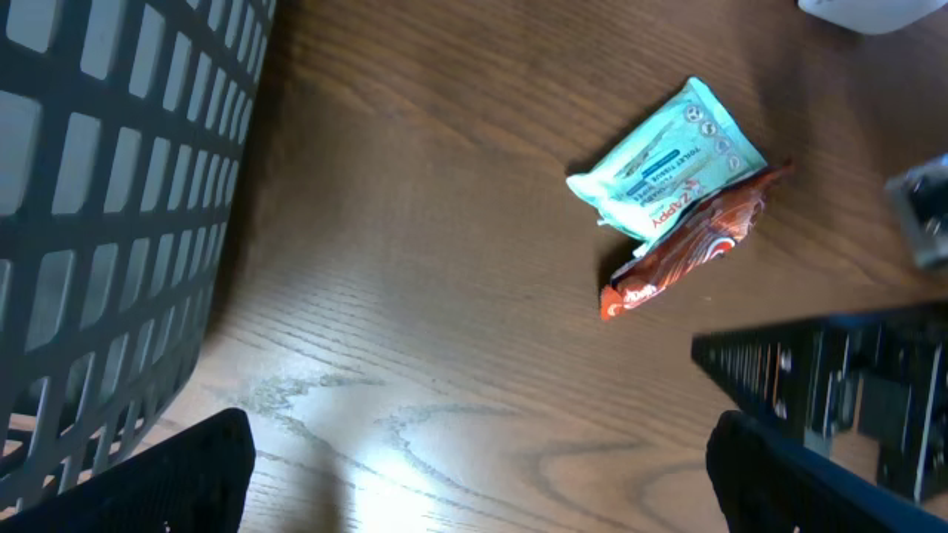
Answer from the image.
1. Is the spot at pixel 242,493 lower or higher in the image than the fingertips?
lower
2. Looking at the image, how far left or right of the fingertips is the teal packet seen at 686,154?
14.7 cm right
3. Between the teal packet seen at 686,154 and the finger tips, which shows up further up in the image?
the teal packet seen at 686,154
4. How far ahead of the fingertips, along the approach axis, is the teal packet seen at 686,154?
26.8 cm
